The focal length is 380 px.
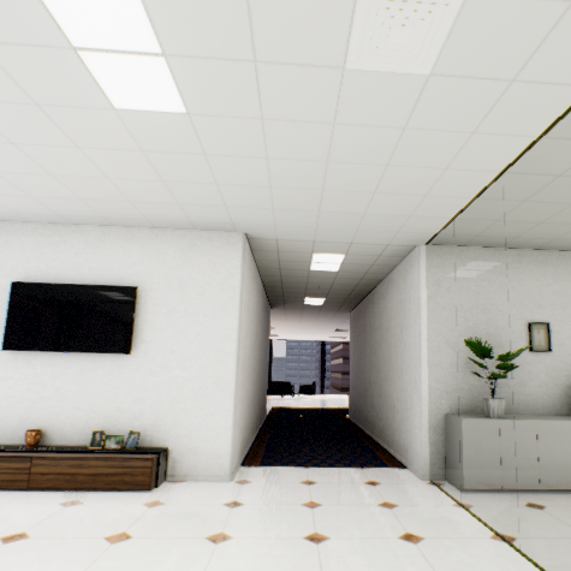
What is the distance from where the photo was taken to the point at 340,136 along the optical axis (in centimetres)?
291

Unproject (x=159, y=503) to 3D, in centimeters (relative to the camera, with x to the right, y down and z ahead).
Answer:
(-119, 209, 364)

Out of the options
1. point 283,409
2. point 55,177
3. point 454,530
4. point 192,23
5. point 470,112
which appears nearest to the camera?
point 192,23

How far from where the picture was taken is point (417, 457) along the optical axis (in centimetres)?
463

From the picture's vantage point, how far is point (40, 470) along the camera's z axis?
158 inches

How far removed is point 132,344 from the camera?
473 centimetres

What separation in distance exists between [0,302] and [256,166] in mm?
3664

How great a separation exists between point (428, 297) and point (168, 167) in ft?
11.2

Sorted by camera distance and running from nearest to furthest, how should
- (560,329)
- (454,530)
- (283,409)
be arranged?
(454,530) → (560,329) → (283,409)

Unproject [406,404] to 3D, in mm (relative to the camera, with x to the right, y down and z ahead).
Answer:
(1731, 1697, 5204)

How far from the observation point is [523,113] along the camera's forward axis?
8.22 feet

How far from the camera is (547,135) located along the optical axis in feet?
8.85

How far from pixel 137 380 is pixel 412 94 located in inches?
160

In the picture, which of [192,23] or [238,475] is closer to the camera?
[192,23]

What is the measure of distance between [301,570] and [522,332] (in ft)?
13.3

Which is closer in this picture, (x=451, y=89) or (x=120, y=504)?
(x=451, y=89)

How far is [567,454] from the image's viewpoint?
156 inches

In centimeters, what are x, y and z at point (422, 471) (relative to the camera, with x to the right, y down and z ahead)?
(169, 230, 444)

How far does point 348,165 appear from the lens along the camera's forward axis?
3.28 m

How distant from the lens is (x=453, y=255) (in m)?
5.03

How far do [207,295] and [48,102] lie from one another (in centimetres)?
251

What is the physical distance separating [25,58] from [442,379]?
4.82 meters

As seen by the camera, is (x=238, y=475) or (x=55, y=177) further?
(x=238, y=475)
